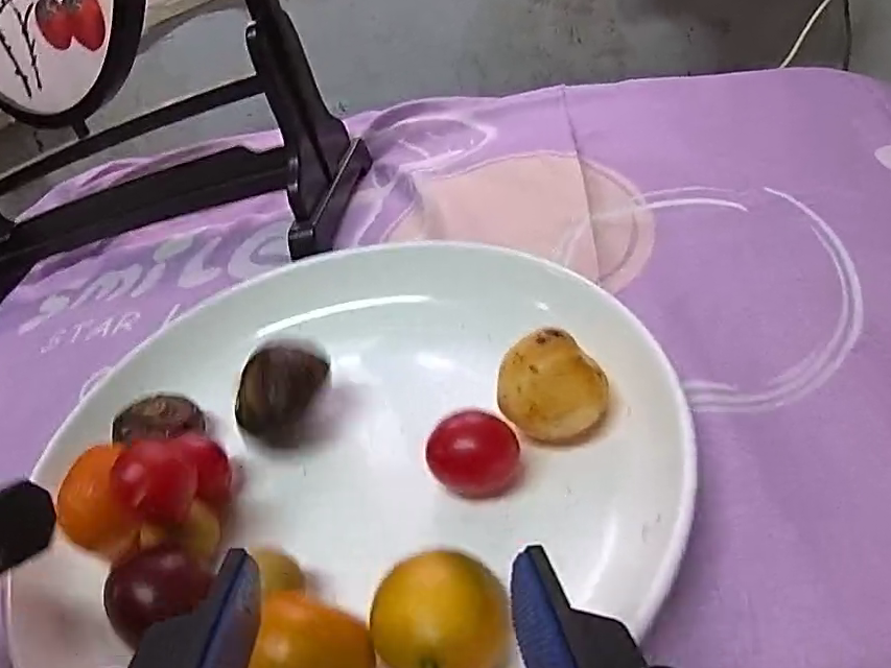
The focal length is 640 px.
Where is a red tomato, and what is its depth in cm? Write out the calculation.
Location: (471, 448)
Opposite edges: (425, 454), (519, 454)
Apparent size = 519 - 425 = 94 px
Actual size: about 3.1 cm
Distance = focal length * actual size / apparent size = 640 * 3.1 / 94 = 21.1 cm
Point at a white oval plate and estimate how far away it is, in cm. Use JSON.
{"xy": [413, 326], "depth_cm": 28.4}
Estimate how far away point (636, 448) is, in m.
0.199
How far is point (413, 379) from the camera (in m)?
0.267
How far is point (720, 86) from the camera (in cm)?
37.8
